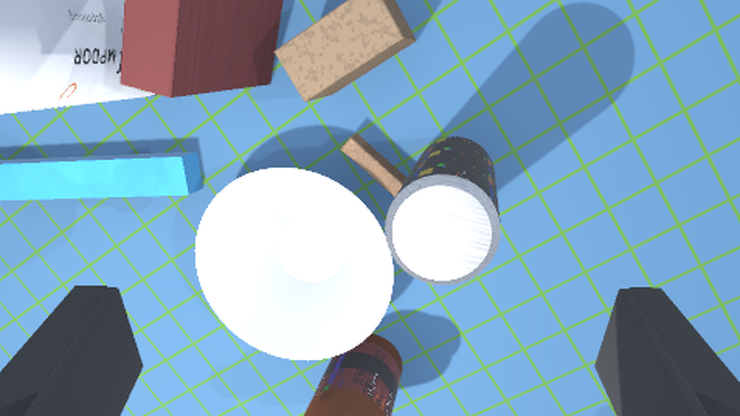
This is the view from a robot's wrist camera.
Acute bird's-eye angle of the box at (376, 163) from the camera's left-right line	40°
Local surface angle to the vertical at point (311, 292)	44°
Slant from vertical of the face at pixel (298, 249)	90°
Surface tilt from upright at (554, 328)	90°
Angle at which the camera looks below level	72°
